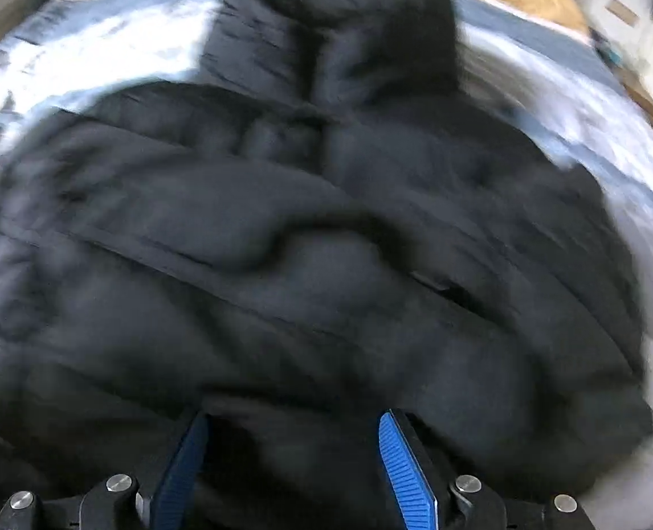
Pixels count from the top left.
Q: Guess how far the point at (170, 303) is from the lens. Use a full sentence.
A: The estimated depth of the point at (170, 303) from the camera is 11.7 centimeters.
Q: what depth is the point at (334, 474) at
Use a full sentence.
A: The camera sees the point at (334, 474) at a depth of 10.3 centimeters.
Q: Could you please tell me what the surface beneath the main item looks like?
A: A shiny, silvery-grey and bluish surface
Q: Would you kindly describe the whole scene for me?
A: A black, puffy jacket is spread out and fills most of the view, lying on a shiny, pale surface. Two gripper fingers with ridged pads reach in from the bottom edge. A little of the background shows at the top corners, including something tan at the upper right.
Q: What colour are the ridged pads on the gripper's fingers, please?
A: Blue
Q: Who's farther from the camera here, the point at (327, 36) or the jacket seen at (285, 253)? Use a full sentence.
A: Given the point at (327, 36) and the jacket seen at (285, 253), the farther one from the lens is the point at (327, 36).
